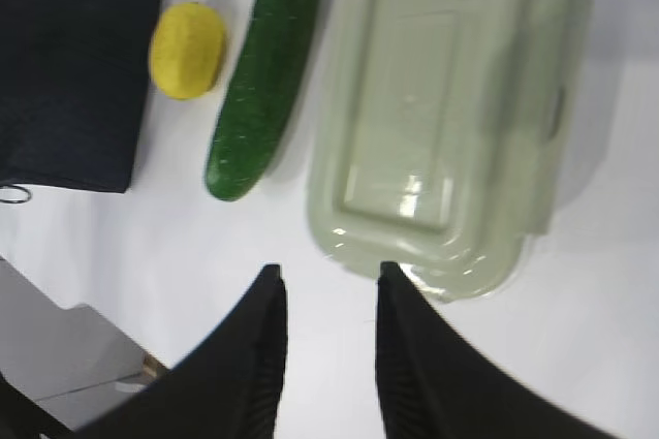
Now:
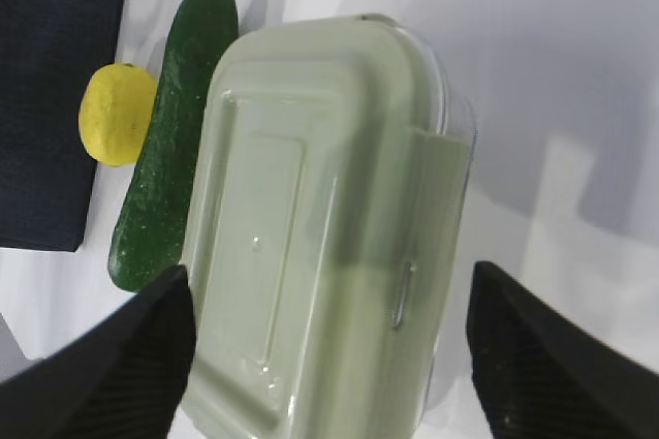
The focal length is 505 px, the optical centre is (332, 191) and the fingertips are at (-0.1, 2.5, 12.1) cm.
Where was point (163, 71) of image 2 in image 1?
out of view
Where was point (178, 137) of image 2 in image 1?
[274, 54]
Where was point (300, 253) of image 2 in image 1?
[461, 100]
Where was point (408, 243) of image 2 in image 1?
[561, 72]
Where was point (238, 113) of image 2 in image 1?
[381, 0]
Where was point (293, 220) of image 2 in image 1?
[454, 73]
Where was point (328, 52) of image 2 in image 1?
out of view
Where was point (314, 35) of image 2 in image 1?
out of view
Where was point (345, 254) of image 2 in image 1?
[510, 86]
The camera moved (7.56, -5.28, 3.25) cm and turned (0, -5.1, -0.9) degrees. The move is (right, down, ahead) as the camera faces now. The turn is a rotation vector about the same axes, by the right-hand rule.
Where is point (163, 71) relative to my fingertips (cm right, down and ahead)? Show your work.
In image 1: out of view, so can't triangulate
Depth by eye ≈ 28.1 cm
Right of the camera = (x − centre x) × depth ÷ focal length = (163 − 332) × 28.1 ÷ 505 = -9.4 cm
Down from the camera = (y − centre y) × depth ÷ focal length = (71 − 191) × 28.1 ÷ 505 = -6.7 cm
Offset = (right, down, depth) − fingertips = (-9.4, -6.7, 28.1) − (-0.1, 2.5, 12.1) = (-9.3, -9.2, 16.0) cm
Between the fingers? no
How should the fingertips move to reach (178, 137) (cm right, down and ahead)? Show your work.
In image 1: (274, 54)
Lens distortion: small
With the camera's turn undone = (274, 54) rotated by (0, 5.1, 0.9) degrees = (321, 54)
Disparity in x = 321 − 178 = 143 px
Pixels from centre = 321 − 332 = -11 px
Depth = (focal length × move right − pixels from centre × move ahead) ÷ disparity = (505 × 7.56 − (-11) × 3.25) ÷ 143 = (3817.8 − (-35.75)) ÷ 143 = 3853.55 ÷ 143 = 26.9 cm
Right of the camera = (x − centre x) × depth ÷ focal length = (178 − 332) × 26.9 ÷ 505 = -8.2 cm
Down from the camera = (y − centre y) × depth ÷ focal length = (137 − 191) × 26.9 ÷ 505 = -2.9 cm
Offset = (right, down, depth) − fingertips = (-8.2, -2.9, 26.9) − (-0.1, 2.5, 12.1) = (-8.1, -5.4, 14.8) cm
Between the fingers? no
